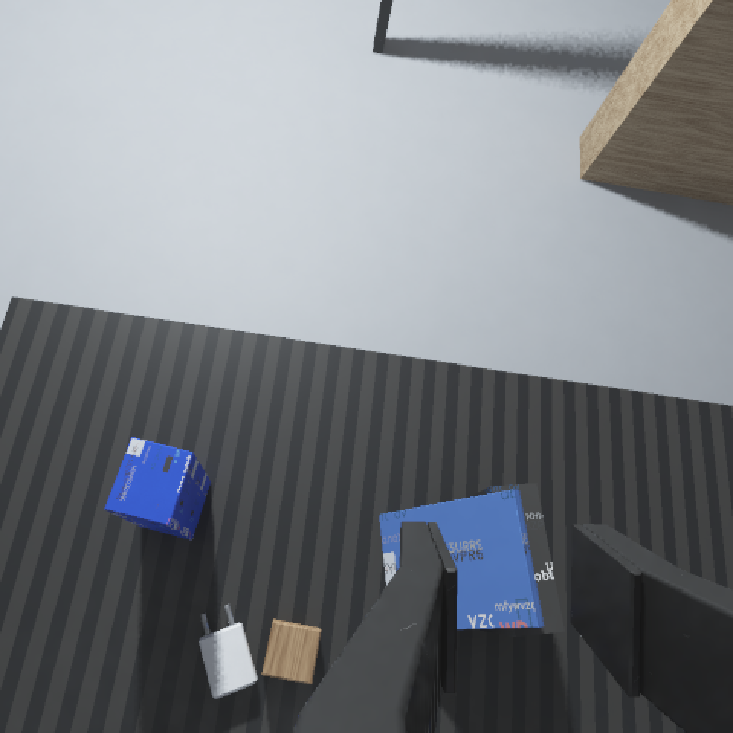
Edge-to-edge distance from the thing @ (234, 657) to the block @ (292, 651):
0.5 centimeters
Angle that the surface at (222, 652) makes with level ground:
0°
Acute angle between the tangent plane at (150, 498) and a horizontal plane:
0°
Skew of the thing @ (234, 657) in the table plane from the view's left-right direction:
70°
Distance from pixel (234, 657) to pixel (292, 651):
4.7 centimeters
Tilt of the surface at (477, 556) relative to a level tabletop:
50°
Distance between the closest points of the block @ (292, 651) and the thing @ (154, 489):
9.0 centimeters
